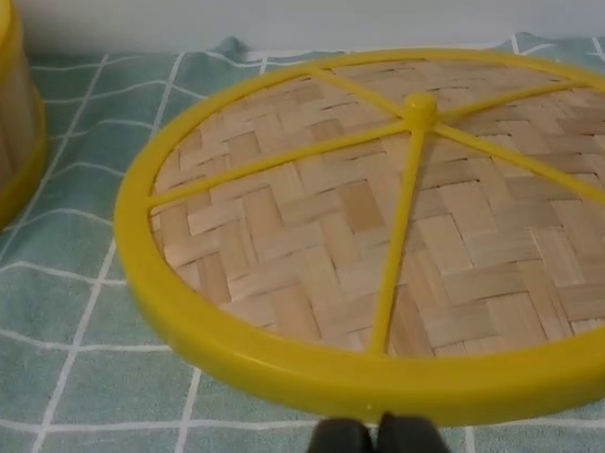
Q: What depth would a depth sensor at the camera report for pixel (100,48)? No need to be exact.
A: 58 cm
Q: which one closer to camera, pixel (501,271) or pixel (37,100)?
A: Pixel (501,271)
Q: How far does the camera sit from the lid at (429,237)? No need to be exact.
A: 36 cm
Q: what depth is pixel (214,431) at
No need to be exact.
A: 33 cm
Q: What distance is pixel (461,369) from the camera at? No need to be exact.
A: 32 cm
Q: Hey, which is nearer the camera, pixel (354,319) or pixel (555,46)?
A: Pixel (354,319)
